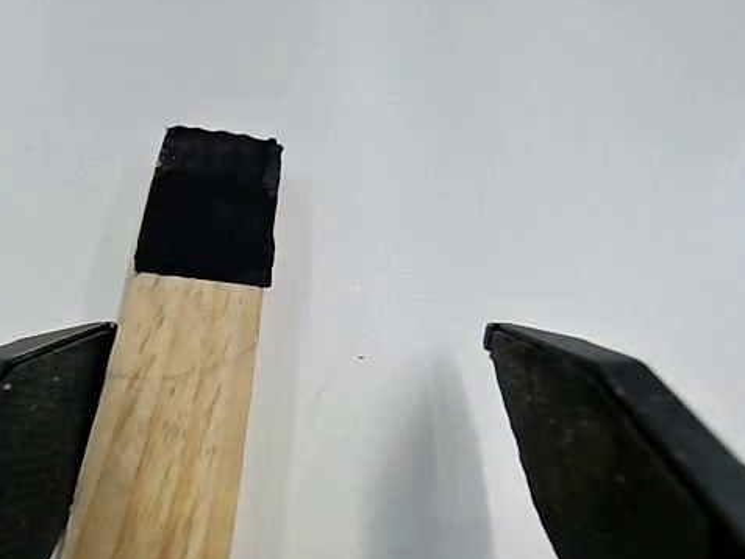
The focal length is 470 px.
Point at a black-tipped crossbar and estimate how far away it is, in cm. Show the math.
Position in the image: (180, 419)
Endpoints: (105, 385), (247, 416)
Size in pixels = √((247 − 105)² + (416 − 385)²) = 145 px
Real size ≈ 2.6 cm
Depth = focal length × real size ÷ size in pixels = 470 × 2.6 ÷ 145 = 8.4 cm
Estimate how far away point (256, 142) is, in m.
0.11
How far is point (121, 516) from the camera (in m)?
0.08
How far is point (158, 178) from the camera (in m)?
0.10
